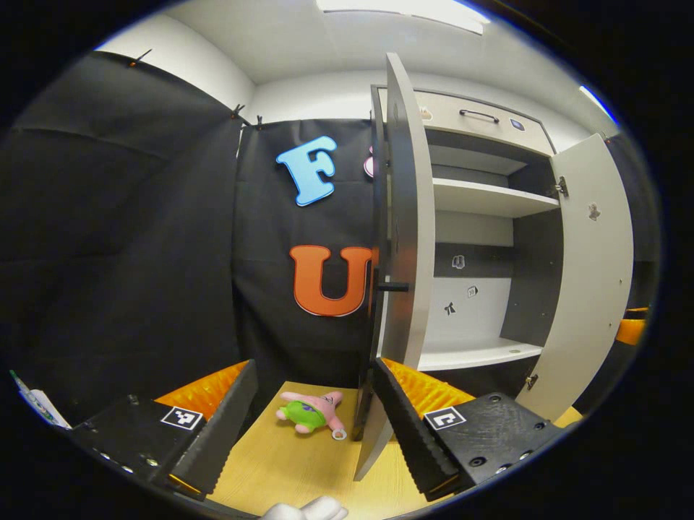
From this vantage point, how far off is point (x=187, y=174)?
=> ~54.8 cm
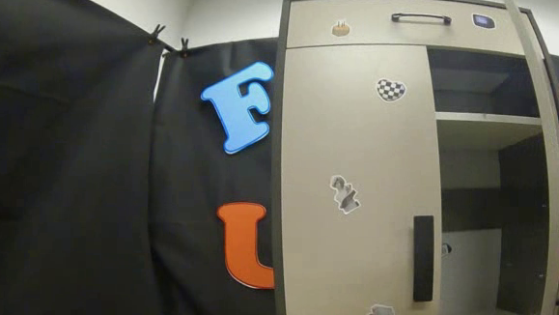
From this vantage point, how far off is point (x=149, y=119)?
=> ~95.7 cm
